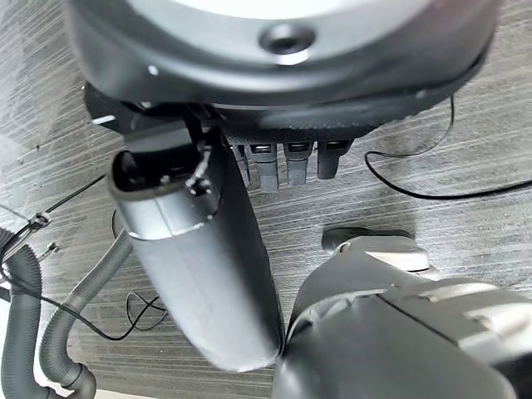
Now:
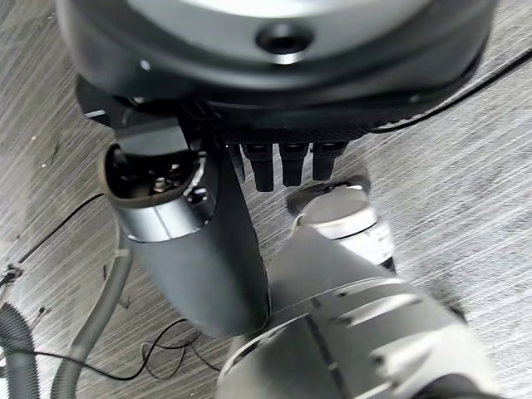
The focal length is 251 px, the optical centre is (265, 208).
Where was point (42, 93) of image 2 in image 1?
hidden
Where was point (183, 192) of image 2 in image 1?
moved
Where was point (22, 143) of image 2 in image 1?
hidden
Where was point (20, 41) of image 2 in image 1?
out of view
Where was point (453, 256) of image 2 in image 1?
hidden
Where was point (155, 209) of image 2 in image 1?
moved
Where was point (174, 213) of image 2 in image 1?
moved
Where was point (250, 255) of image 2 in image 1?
on the gripper
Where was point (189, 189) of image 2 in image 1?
moved
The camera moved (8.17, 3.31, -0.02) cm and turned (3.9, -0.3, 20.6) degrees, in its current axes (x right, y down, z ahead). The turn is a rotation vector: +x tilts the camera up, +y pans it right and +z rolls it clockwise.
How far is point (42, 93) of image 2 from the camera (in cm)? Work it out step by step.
Match in image 1: hidden, so can't triangulate
Depth by eye ~ 75.3 cm
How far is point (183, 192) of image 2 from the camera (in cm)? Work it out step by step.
Match in image 1: it moved, so can't triangulate
Depth by eye ~ 6.2 cm
